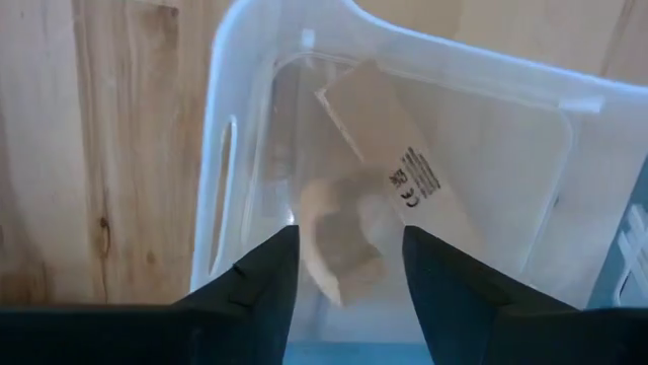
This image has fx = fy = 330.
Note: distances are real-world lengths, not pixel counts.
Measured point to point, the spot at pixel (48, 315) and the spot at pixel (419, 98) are 7 inches apart.
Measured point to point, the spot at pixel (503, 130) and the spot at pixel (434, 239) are 5 inches apart.
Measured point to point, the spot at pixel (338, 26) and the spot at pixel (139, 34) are 4 inches apart.
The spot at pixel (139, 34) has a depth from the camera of 6 inches.
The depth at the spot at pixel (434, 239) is 4 inches.
